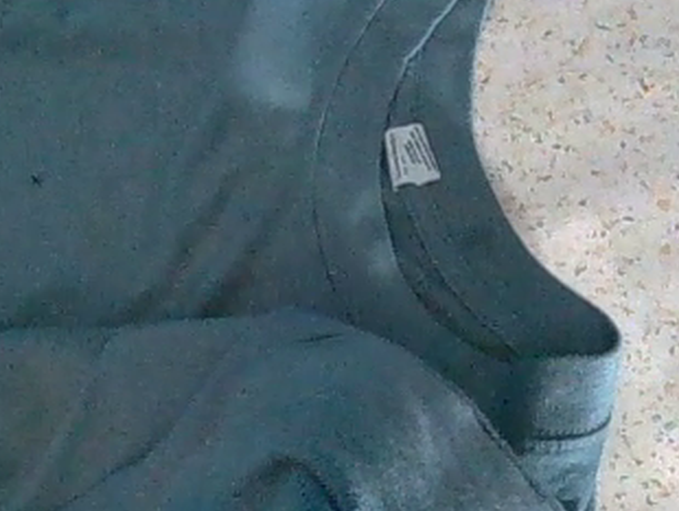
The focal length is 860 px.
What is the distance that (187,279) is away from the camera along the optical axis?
33.2cm

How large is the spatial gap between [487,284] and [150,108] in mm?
153

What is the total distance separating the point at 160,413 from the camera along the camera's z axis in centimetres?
30.8

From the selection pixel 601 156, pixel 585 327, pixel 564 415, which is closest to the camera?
pixel 564 415

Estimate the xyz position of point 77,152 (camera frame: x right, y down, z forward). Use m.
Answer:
(-0.106, -0.041, 0.353)

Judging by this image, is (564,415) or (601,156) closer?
(564,415)

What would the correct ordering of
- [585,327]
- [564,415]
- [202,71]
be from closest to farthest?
[564,415] < [585,327] < [202,71]

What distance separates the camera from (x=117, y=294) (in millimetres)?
334

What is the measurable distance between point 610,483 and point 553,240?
9.0 cm

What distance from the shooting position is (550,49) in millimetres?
338

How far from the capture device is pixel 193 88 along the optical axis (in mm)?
351

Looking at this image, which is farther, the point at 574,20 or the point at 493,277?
the point at 574,20

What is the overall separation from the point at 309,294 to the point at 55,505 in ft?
0.396

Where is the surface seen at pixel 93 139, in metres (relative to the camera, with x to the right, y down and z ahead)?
(-0.100, -0.046, 0.353)

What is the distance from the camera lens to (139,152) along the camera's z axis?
348 millimetres

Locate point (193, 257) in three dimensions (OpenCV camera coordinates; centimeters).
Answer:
(-5.6, 0.1, 33.4)

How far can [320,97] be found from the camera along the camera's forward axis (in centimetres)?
34.1

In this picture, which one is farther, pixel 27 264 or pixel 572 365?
pixel 27 264

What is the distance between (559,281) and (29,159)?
0.216 metres

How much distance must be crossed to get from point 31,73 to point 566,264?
0.758 feet

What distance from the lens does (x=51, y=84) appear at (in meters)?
0.363

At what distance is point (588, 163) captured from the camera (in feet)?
1.063

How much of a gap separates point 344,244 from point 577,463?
0.374 ft
